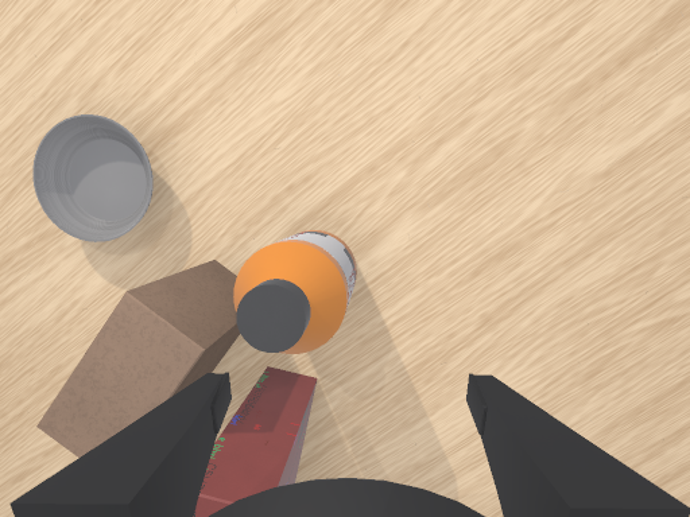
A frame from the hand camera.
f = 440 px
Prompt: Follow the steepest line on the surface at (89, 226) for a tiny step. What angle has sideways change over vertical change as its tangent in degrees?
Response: approx. 40°

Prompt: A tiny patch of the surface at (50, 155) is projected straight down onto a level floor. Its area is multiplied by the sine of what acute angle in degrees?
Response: approx. 35°

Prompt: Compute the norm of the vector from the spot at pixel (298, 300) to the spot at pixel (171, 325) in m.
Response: approx. 0.066 m

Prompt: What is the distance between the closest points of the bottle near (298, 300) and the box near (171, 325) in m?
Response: approx. 0.011 m

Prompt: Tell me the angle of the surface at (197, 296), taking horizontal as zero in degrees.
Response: approx. 90°

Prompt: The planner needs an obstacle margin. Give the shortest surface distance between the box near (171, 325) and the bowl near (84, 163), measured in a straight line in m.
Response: approx. 0.050 m

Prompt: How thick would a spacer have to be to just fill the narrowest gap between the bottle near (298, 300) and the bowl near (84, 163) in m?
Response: approx. 0.087 m

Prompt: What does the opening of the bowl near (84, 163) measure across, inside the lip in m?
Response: approx. 0.081 m

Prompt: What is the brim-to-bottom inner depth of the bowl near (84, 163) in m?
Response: approx. 0.017 m

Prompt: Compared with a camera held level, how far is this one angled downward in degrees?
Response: approx. 81°

